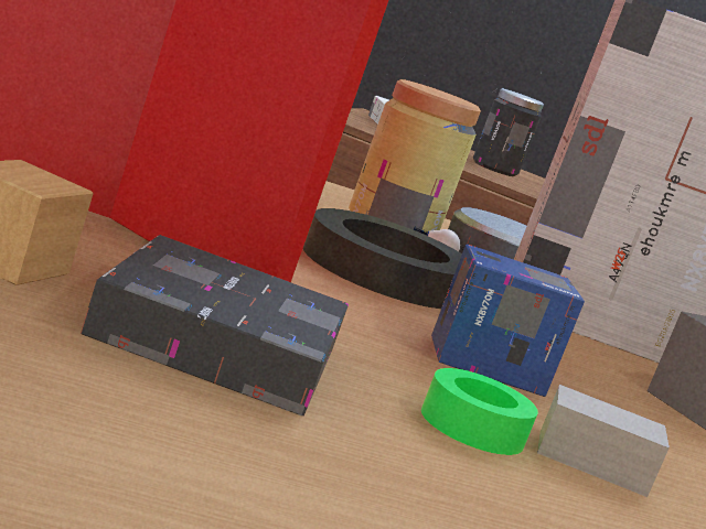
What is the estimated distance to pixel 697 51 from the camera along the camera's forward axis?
811 millimetres

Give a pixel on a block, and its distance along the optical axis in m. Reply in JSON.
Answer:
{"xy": [603, 441], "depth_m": 0.584}

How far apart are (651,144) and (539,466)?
325 millimetres

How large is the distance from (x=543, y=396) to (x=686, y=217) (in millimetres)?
217

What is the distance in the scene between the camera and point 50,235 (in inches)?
22.58

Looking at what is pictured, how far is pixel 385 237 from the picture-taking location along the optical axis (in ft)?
2.845

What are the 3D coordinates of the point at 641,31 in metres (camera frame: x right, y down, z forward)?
(0.187, -0.151, 0.812)

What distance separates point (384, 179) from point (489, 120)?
108.2 centimetres

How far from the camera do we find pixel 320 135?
63.2 cm

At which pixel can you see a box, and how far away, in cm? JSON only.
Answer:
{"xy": [217, 322], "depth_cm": 52.7}

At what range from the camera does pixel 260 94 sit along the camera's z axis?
655mm

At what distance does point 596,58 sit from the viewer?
853 mm

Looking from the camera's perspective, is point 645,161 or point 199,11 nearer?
point 199,11

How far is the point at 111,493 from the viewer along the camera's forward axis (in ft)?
1.335

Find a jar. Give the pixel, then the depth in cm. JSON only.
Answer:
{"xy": [416, 157], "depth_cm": 93.4}

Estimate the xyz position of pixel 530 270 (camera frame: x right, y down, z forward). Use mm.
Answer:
(99, 3, 698)

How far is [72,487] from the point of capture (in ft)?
1.316

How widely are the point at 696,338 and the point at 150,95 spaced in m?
0.353
